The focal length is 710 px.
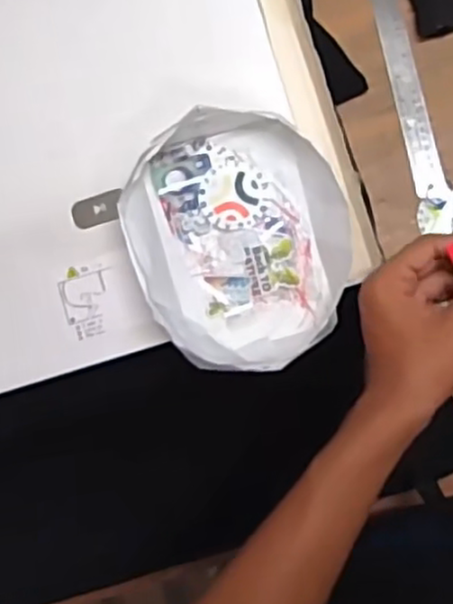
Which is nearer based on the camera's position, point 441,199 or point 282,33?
point 282,33

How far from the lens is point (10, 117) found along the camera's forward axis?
1.912 feet

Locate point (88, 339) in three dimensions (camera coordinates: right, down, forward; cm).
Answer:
(-11.3, 3.1, 57.6)

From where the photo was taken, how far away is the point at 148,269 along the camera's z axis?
1.729ft

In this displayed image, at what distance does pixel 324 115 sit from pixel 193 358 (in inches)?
8.82

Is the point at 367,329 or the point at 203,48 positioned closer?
the point at 367,329

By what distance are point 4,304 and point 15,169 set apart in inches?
4.49

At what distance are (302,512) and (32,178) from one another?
0.338m

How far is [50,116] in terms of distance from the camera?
0.581m

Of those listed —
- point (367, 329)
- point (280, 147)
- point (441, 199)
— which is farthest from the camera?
point (441, 199)

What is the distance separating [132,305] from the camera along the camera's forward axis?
0.580m

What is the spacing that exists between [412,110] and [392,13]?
105mm

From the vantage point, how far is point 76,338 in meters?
0.576

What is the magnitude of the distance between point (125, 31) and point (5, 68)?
10.8 centimetres

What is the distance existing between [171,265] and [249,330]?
81mm

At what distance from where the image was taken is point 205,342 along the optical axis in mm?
529

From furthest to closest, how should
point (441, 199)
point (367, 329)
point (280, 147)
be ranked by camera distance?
1. point (441, 199)
2. point (280, 147)
3. point (367, 329)

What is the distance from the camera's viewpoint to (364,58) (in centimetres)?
72.9

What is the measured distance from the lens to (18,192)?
0.580 metres

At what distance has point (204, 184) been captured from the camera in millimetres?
557

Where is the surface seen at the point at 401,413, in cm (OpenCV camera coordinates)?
(10.9, 7.0, 45.4)

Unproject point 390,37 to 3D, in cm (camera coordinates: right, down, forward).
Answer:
(17.0, -27.5, 72.7)
